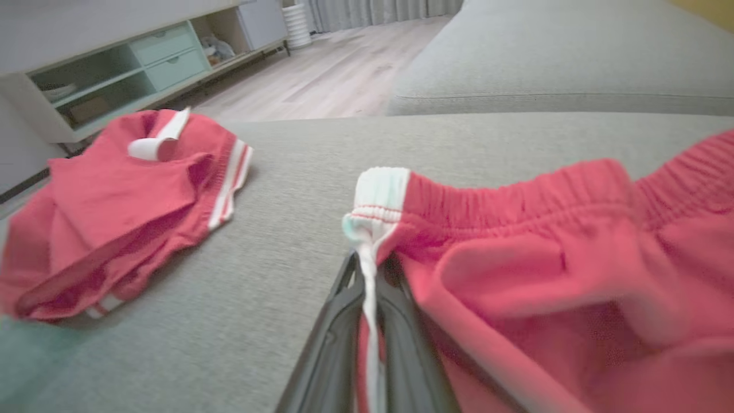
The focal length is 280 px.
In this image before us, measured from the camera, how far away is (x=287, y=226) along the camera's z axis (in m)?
0.176

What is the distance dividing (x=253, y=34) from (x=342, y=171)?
2664 mm

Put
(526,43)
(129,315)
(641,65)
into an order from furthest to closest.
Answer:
1. (526,43)
2. (641,65)
3. (129,315)

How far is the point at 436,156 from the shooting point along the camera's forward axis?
207 millimetres

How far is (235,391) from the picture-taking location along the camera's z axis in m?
0.113

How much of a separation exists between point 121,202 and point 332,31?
3.850m

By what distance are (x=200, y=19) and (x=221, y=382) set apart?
9.496ft

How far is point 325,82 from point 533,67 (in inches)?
63.57

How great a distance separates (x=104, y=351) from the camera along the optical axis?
13.9 centimetres

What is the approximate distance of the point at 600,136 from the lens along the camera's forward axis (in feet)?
0.645

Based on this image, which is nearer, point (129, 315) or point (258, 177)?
point (129, 315)

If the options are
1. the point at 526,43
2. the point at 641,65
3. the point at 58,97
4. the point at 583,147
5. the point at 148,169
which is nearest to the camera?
the point at 583,147

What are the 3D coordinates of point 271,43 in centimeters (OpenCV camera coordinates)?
(-82.8, -160.2, 240.2)

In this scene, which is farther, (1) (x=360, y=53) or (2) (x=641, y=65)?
(1) (x=360, y=53)

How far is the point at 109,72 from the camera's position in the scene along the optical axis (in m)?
1.646

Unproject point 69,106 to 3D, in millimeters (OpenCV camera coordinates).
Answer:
(-1657, -682, 1483)

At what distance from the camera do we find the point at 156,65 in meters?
1.651

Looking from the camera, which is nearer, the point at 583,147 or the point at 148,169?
the point at 583,147

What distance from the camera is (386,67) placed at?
1771 mm

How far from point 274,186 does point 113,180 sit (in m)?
0.122

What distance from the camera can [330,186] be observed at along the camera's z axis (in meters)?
0.201

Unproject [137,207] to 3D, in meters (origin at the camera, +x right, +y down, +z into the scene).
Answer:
(-0.158, -0.015, 0.190)

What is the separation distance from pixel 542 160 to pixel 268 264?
18.3 centimetres
